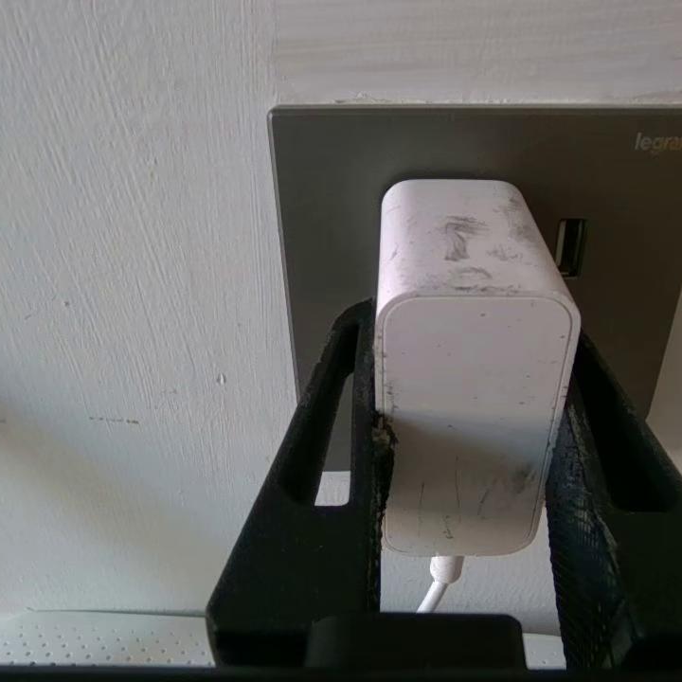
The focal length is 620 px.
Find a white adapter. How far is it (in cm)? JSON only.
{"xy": [475, 378], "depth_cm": 9.6}
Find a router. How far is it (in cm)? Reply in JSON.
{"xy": [80, 640], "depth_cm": 19.0}
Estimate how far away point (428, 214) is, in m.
0.109
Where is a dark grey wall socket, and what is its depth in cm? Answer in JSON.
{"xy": [495, 151], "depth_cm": 11.8}
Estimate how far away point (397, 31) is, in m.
0.115
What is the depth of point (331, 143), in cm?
11.7
